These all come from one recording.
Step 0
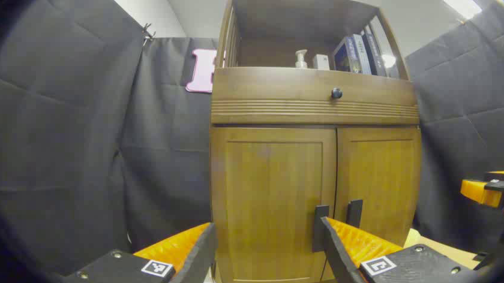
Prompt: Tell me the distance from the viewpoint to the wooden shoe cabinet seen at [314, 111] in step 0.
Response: 15.9 cm.

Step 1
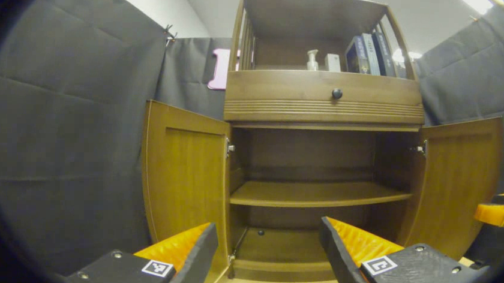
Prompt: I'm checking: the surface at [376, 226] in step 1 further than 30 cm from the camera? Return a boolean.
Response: True

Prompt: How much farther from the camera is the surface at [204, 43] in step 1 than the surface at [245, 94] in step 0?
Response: 102.1 cm.

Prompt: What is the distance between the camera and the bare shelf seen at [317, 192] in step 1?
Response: 57.5 cm.

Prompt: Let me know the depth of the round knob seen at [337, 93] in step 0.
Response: 15.7 cm.

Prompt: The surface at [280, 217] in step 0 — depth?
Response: 15.6 cm.

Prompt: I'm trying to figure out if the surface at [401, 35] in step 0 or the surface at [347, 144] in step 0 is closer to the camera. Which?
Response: The surface at [347, 144] in step 0.

